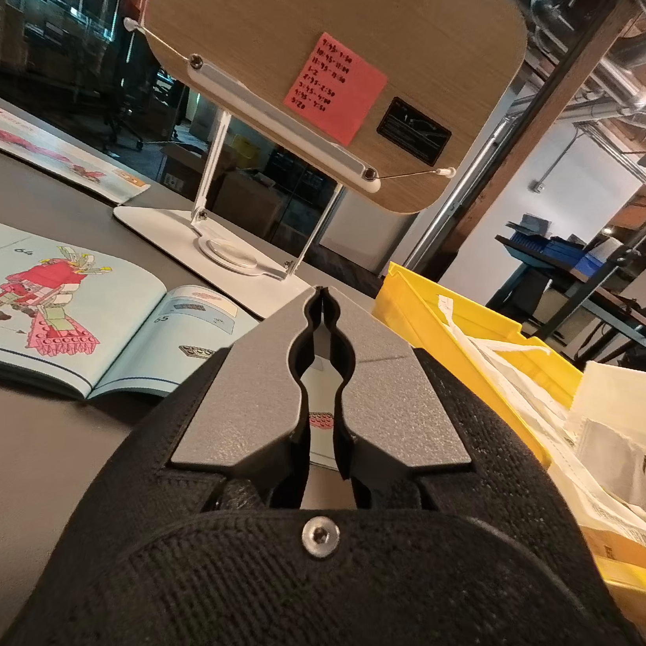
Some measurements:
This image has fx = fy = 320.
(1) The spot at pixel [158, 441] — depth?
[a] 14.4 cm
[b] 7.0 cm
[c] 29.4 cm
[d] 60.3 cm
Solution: b
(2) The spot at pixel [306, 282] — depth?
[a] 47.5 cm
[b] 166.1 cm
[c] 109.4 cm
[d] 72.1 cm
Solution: a
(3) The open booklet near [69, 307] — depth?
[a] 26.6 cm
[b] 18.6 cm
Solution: b
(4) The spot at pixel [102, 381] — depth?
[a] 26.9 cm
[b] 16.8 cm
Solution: b
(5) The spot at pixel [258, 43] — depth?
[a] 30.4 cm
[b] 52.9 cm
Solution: a
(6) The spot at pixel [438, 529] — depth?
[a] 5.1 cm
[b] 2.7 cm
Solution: a
